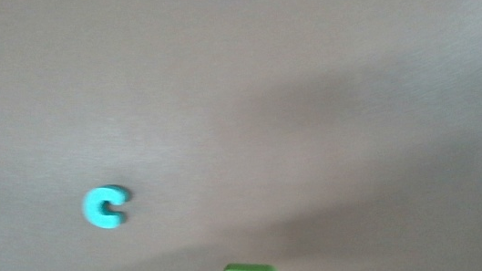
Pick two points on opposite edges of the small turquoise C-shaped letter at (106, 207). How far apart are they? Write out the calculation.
Real span ≈ 2.6 cm
Endpoints: (106, 185), (106, 228)
Span in pixels = 228 − 185 = 43 px
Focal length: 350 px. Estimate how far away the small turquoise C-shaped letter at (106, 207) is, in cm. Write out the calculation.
Distance = focal length × real span / span in pixels = 350 × 2.6 / 43 = 21.2 cm
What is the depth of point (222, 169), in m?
0.211
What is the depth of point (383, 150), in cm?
21.0
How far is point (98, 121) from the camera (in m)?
0.207
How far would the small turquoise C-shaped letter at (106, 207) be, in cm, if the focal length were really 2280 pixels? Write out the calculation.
Distance = focal length × real span / span in pixels = 2280 × 2.6 / 43 = 137.9 cm
